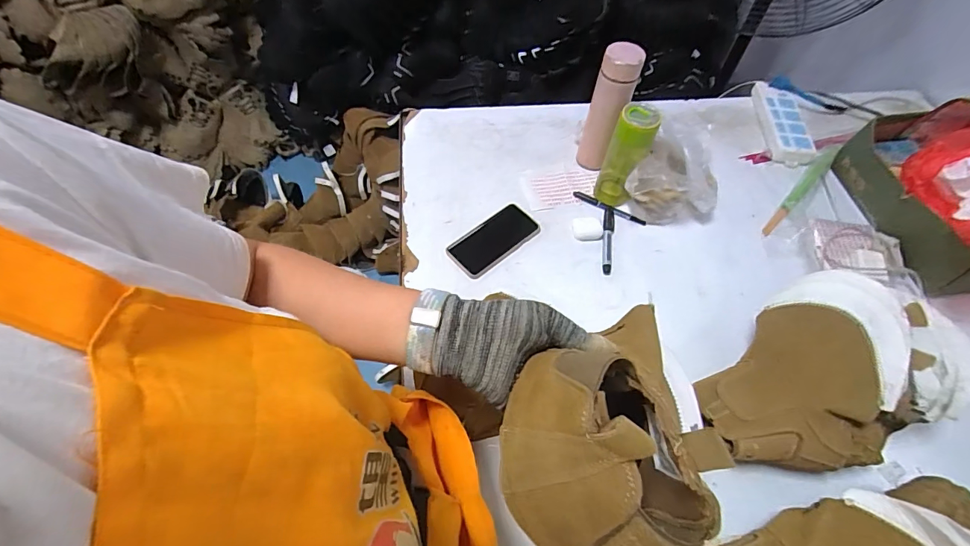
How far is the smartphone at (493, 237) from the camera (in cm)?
77.0
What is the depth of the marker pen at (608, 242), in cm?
77.4
